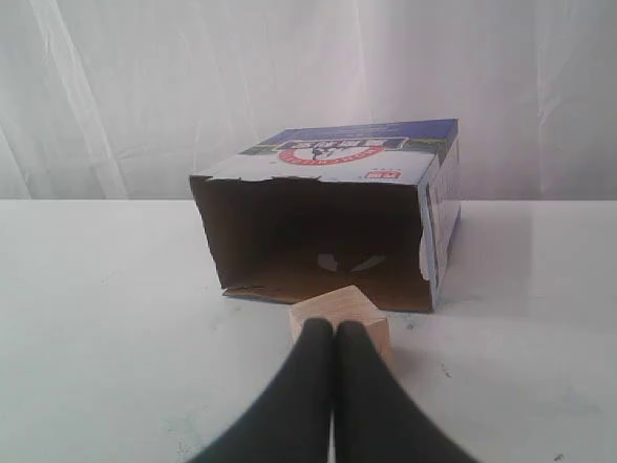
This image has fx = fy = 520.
- The box near (345, 165) — how far ahead of the fingertips along the approach axis in centimetres?
= 38.6
- Would the tool's pointing direction hit within 3.9 centimeters of the box near (345, 165)? Answer yes or no.
= no
